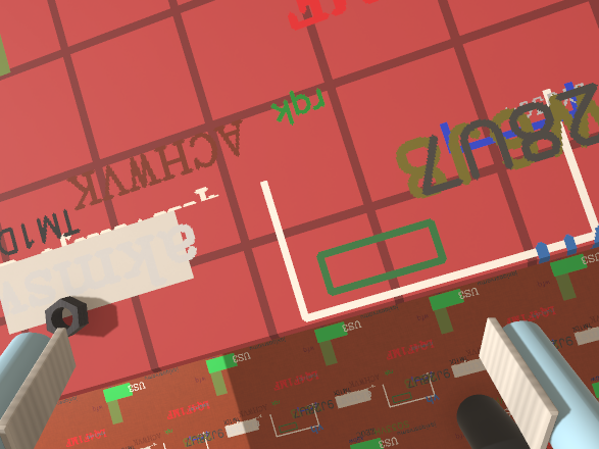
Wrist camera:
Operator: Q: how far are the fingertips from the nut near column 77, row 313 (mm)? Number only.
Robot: 89
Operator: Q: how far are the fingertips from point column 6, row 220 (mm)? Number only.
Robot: 127
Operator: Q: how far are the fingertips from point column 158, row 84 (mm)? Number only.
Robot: 109
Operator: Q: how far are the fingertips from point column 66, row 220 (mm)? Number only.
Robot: 105
